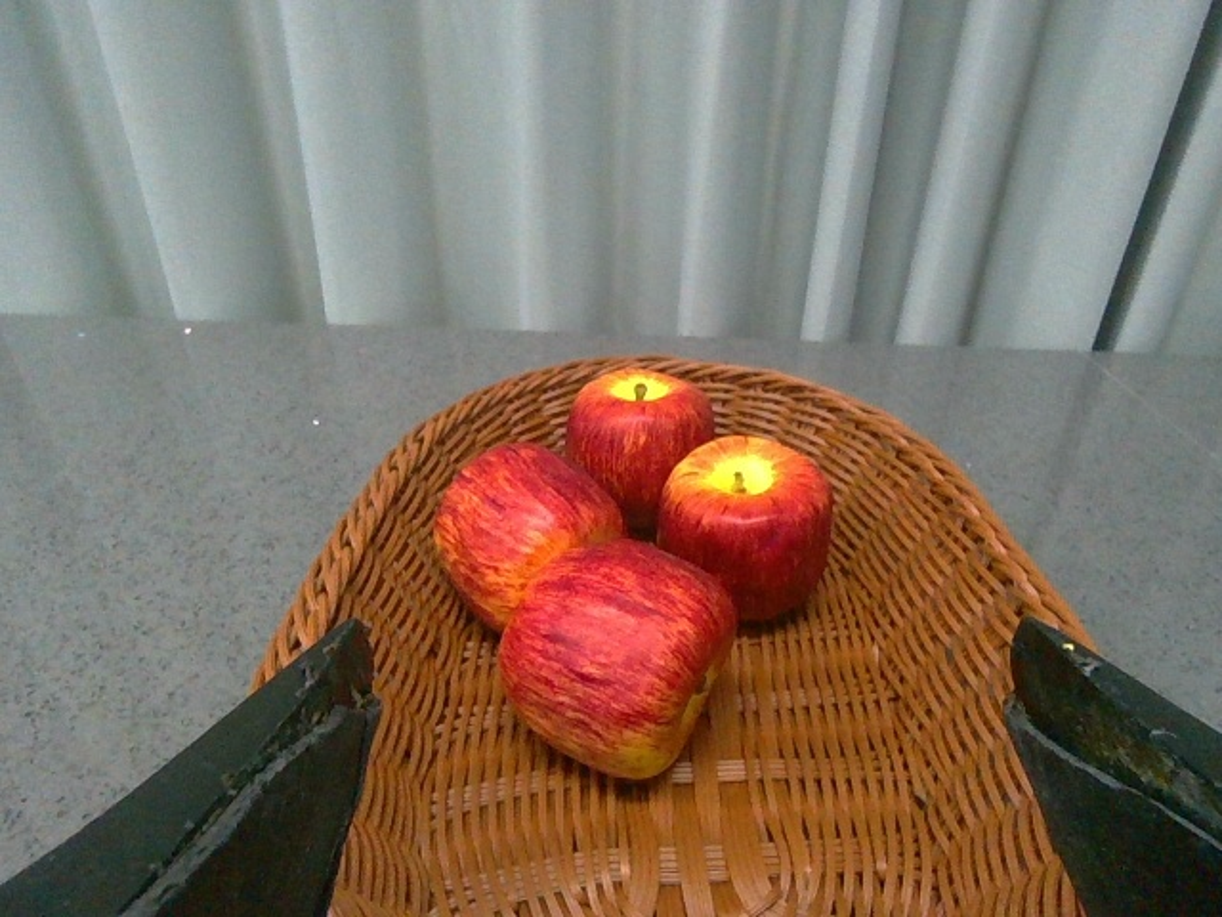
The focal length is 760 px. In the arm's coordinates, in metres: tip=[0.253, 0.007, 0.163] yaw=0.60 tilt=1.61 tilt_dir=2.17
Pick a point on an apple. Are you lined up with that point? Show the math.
Apple: at (617, 639)
Where the gripper would land if lowered vertically: below the picture
Error right in the picture: about -0.004 m
Error up in the picture: about 0.089 m
Picture right, in the arm's axes = (cos(yaw), sin(yaw)) = (cos(0.60), sin(0.60)) = (0.825, 0.565)
Picture up, in the arm's axes = (-sin(yaw), cos(yaw)) = (-0.565, 0.825)
Move = error right * picture right + error up * picture up = -0.004 * (0.825, 0.565) + 0.089 * (-0.565, 0.825) = (-0.054, 0.071) m
Target = tip + move = (0.253, 0.007) + (-0.054, 0.071) = (0.199, 0.078) m
Distance to move = sqrt((-0.054)^2 + 0.071^2) = 0.089 m
Lined up (within 0.02 m)? 0.089 >= 0.02, so no
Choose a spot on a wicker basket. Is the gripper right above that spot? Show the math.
Wicker basket: at (846, 782)
Where the gripper would land if lowered vertically: below the picture
Error right in the picture: about 0.071 m
Error up in the picture: about 0.090 m
Picture right, in the arm's axes = (cos(yaw), sin(yaw)) = (cos(0.60), sin(0.60)) = (0.825, 0.565)
Picture up, in the arm's axes = (-sin(yaw), cos(yaw)) = (-0.565, 0.825)
Move = error right * picture right + error up * picture up = 0.071 * (0.825, 0.565) + 0.090 * (-0.565, 0.825) = (0.008, 0.114) m
Target = tip + move = (0.253, 0.007) + (0.008, 0.114) = (0.261, 0.121) m
Distance to move = sqrt(0.008^2 + 0.114^2) = 0.114 m
Lined up (within 0.02 m)? 0.114 >= 0.02, so no
